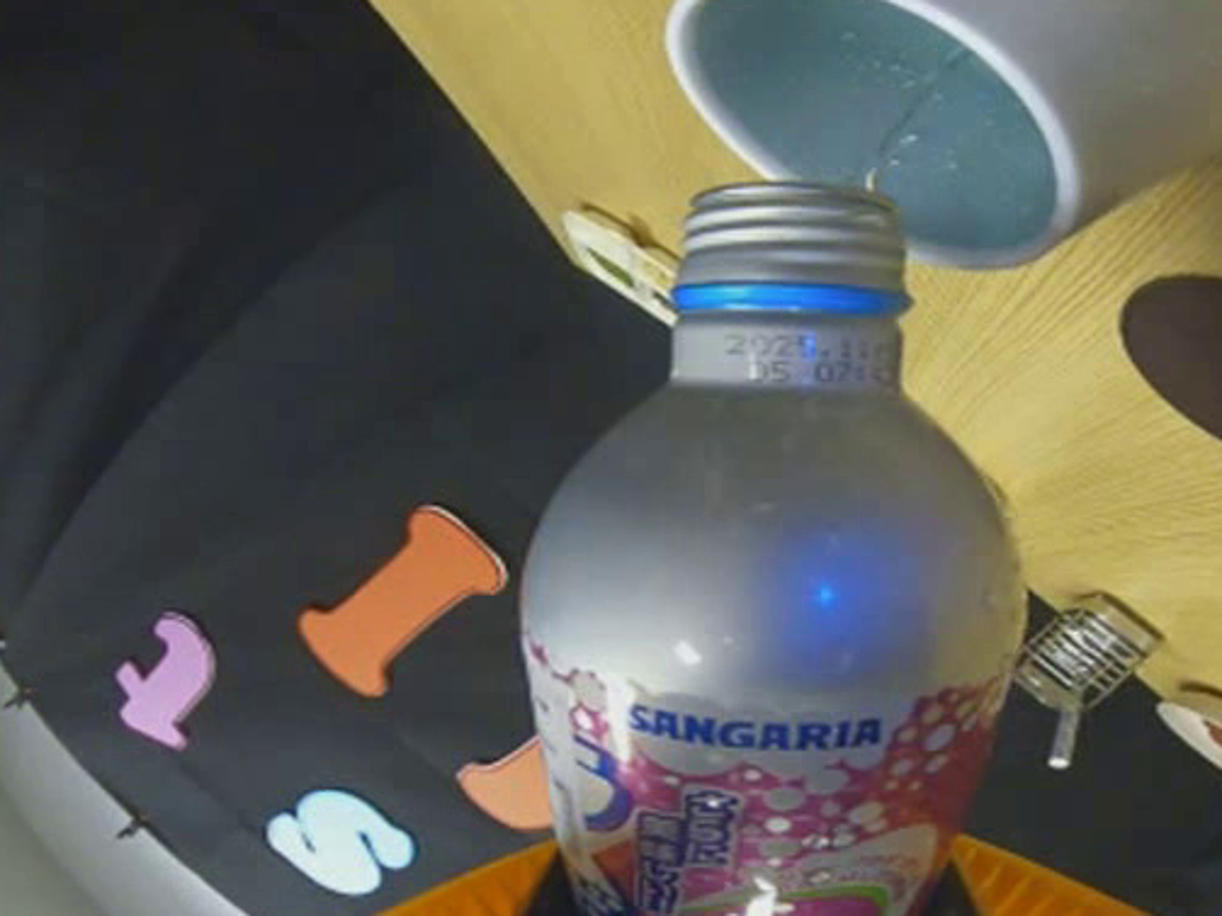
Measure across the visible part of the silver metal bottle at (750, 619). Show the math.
Real span: about 5.9 cm
Opposite edges: (529, 662), (1018, 569)
Apparent span = sqrt((1018 - 529)^2 + (662 - 569)^2) = 498 px
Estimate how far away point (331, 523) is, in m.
0.833
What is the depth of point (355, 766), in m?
0.850
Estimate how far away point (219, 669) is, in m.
0.826
